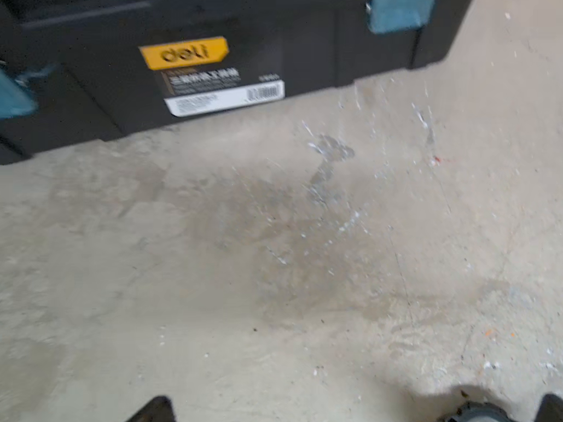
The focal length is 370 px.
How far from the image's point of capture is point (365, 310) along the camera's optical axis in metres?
0.25

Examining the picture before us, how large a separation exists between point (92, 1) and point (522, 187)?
30.3 centimetres

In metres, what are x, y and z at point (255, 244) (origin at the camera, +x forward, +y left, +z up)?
(0.277, 0.016, -0.023)

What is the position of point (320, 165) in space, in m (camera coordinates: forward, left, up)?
(0.293, -0.034, 0.034)

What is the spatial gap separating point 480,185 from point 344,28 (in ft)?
0.50

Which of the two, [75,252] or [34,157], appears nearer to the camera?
[75,252]

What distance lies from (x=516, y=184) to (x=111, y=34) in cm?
28.9

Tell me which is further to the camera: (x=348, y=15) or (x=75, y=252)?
(x=75, y=252)

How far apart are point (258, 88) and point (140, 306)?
16.7cm

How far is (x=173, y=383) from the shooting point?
252 mm

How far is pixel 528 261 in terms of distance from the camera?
24.3 cm

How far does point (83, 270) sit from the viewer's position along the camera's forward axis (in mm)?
287

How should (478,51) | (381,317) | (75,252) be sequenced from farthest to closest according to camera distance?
1. (478,51)
2. (75,252)
3. (381,317)

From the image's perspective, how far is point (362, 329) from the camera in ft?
0.80

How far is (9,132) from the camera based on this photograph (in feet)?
0.95

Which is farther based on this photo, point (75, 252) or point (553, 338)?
point (75, 252)

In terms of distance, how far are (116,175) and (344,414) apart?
9.10 inches

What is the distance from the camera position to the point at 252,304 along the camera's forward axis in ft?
0.86

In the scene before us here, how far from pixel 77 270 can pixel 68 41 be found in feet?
0.46

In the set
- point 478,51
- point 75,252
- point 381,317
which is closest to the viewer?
point 381,317

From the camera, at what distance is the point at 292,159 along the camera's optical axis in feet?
0.98

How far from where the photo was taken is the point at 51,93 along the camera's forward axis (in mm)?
261

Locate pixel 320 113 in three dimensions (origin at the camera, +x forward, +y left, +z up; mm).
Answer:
(311, -35, 77)
